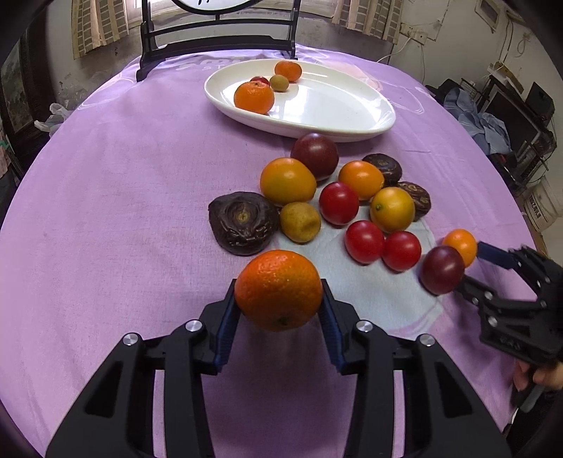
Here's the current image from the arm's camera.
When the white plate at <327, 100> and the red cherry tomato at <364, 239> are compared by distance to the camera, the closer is the red cherry tomato.
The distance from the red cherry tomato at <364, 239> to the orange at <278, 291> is 8 centimeters.
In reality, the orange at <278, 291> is 4 centimeters wide.
